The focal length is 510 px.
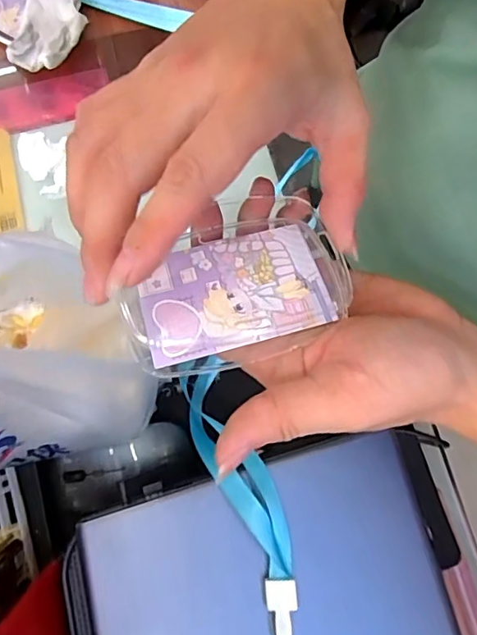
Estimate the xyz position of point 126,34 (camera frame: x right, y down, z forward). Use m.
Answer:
(-0.115, -0.292, 0.476)

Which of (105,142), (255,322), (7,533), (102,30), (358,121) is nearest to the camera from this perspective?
(105,142)

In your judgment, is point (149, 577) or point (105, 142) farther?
point (149, 577)

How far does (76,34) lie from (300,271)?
1.184 feet

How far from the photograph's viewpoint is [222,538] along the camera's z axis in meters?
0.359

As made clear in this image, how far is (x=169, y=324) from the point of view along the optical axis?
231 mm

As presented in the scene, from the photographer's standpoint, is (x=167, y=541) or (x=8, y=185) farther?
(x=8, y=185)

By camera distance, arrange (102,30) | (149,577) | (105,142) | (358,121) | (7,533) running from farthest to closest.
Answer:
(102,30) > (7,533) > (149,577) > (358,121) > (105,142)

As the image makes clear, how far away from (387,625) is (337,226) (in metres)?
0.336

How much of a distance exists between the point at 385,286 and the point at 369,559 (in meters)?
0.265

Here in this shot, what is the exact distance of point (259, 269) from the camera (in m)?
0.244

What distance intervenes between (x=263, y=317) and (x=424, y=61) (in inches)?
6.95

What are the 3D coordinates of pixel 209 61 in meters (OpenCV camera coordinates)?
(-0.010, -0.095, 0.174)

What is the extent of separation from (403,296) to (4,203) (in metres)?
0.392

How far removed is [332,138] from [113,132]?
9.2 centimetres

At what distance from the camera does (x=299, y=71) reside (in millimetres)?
177

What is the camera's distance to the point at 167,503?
13.94 inches

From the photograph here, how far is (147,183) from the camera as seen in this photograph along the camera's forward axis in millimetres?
183

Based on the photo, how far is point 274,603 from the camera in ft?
1.197

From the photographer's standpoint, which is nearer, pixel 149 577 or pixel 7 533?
pixel 149 577

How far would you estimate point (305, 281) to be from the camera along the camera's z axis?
9.56 inches

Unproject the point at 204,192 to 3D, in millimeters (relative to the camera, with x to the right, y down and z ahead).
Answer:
(-12, -44, 172)

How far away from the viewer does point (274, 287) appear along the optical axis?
0.241 m
